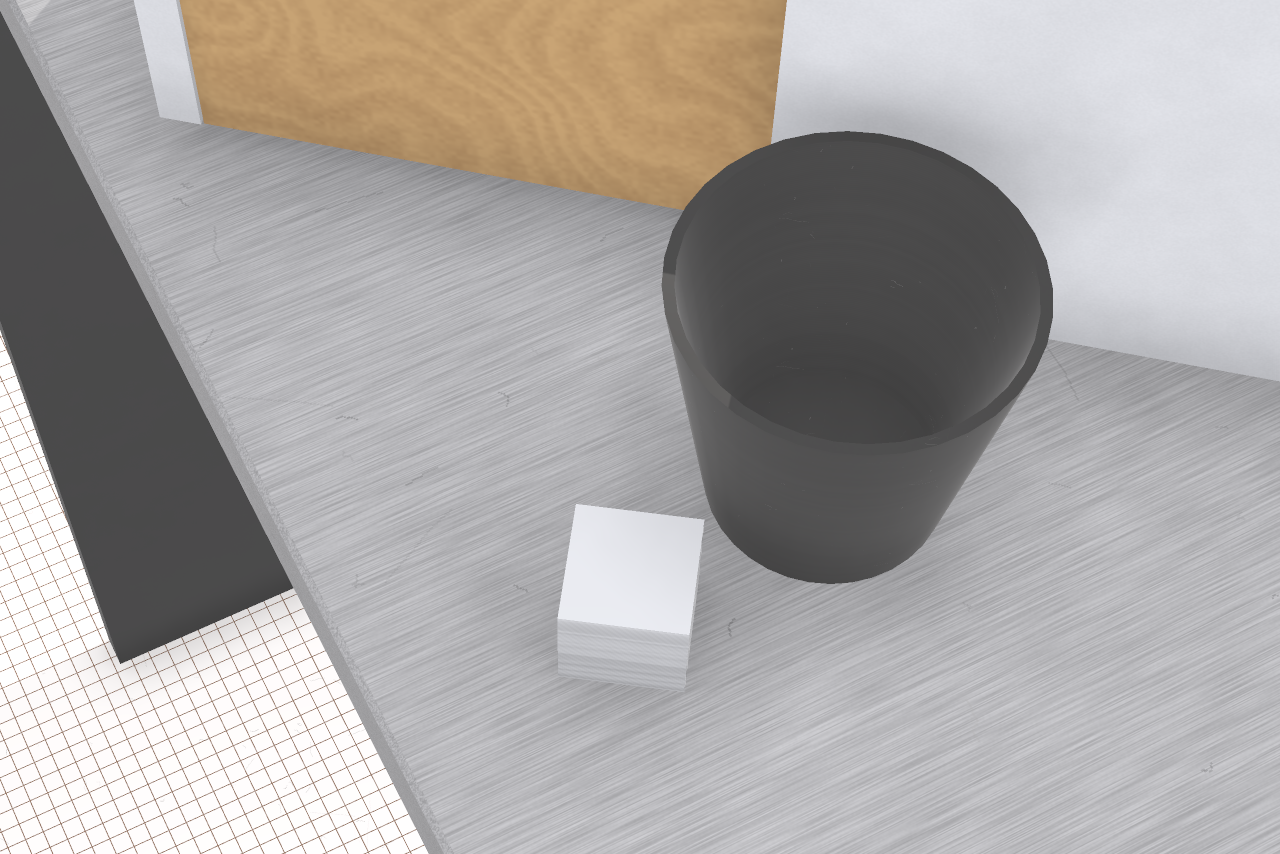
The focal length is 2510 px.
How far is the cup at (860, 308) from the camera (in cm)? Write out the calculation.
Physical span ≈ 11.0 cm
Edges: (821, 133), (915, 551)
Span in the image = √((915 − 821)² + (551 − 133)²) = 428 px
Distance from the camera = focal length × physical span / span in the image = 2510 × 11.0 / 428 = 64.5 cm
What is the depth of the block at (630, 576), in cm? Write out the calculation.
Physical span ≈ 4.4 cm
Edges: (617, 683), (638, 512)
Span in the image = √((638 − 617)² + (683 − 512)²) = 172 px
Distance from the camera = focal length × physical span / span in the image = 2510 × 4.4 / 172 = 64.2 cm
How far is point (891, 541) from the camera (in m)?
0.620
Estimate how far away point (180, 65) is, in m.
0.681
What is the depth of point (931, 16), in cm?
58.4
